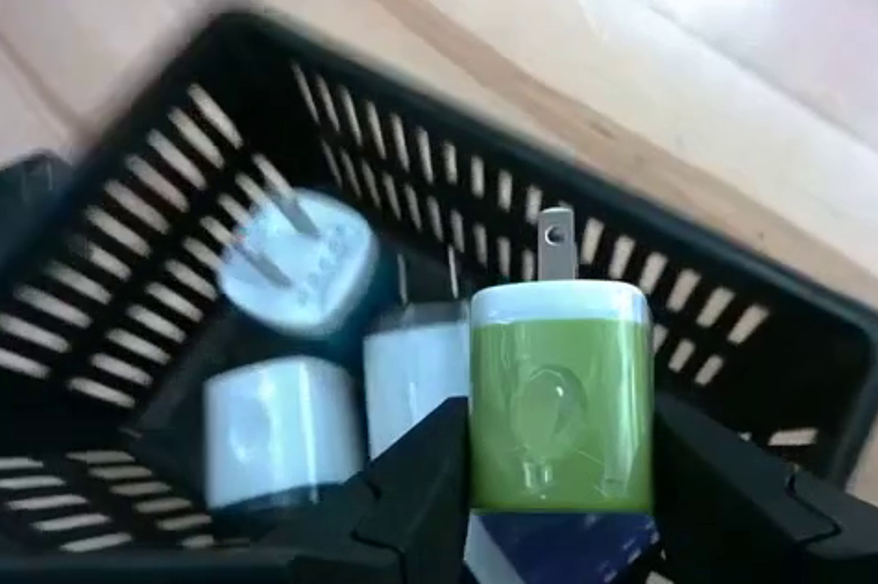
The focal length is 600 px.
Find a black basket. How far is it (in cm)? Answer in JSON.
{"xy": [74, 340], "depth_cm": 13.9}
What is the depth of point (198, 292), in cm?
15.9
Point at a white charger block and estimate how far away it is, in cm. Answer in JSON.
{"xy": [280, 413], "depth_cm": 13.0}
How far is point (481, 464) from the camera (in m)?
0.09
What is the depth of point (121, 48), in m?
0.22
